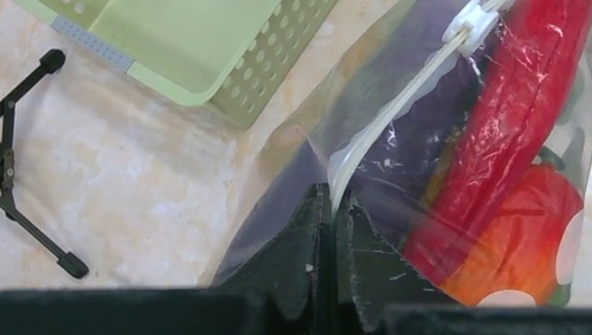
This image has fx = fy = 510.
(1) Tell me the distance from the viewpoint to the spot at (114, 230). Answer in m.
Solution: 0.404
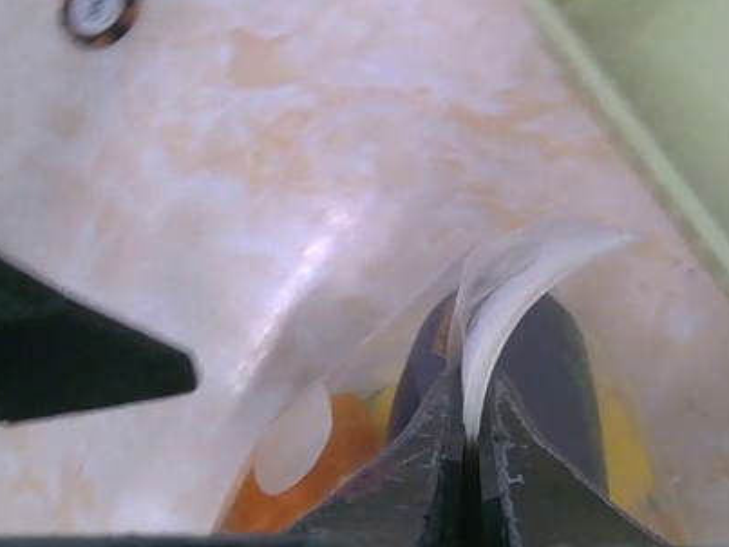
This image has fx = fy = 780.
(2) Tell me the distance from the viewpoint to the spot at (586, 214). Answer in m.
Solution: 0.303
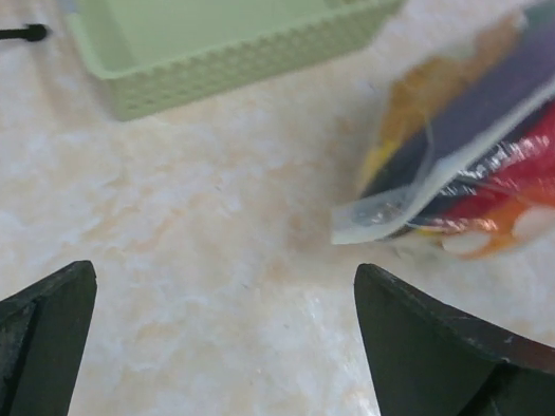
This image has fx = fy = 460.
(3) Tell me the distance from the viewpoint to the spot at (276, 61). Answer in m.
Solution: 0.416
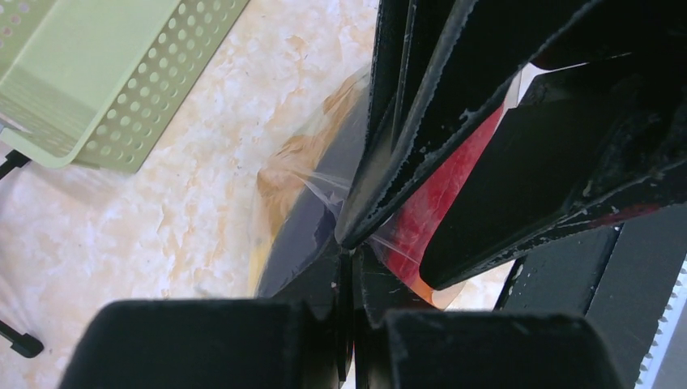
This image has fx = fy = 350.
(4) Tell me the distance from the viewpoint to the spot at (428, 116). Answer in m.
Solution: 0.068
